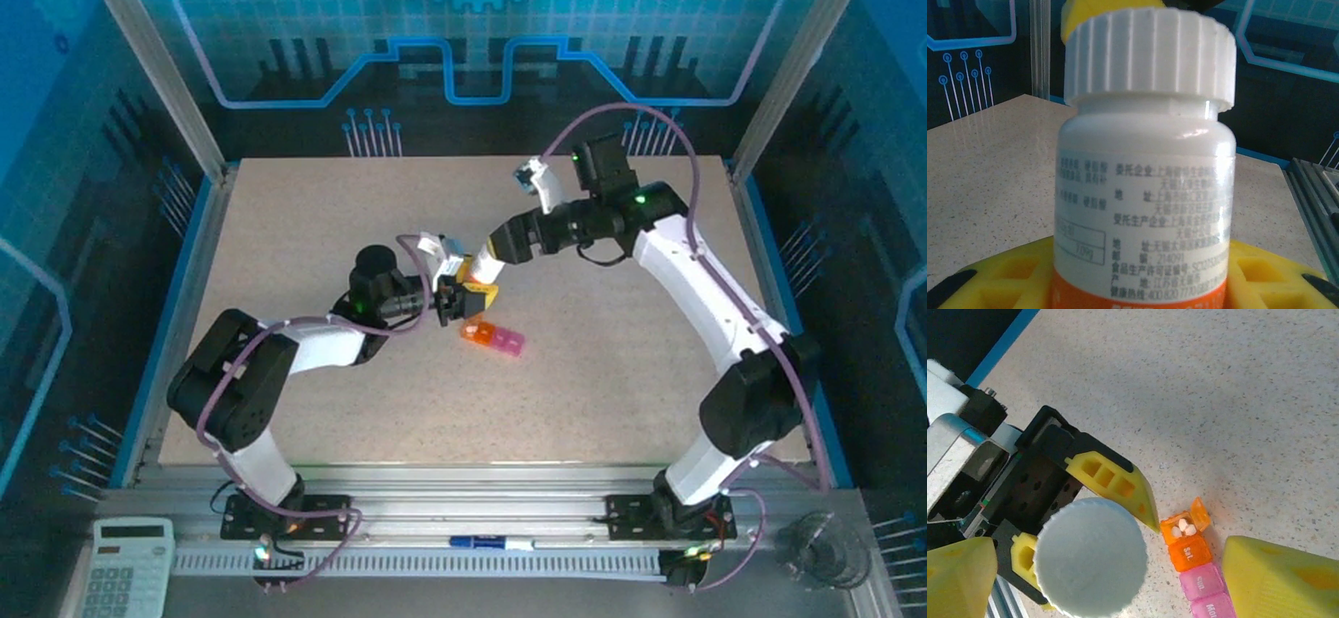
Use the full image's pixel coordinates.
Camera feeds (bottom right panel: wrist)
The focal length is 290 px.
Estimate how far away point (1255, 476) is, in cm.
31.6
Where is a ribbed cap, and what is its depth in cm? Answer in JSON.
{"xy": [1091, 555], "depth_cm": 10.1}
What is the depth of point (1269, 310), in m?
0.368
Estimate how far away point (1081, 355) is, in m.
0.515
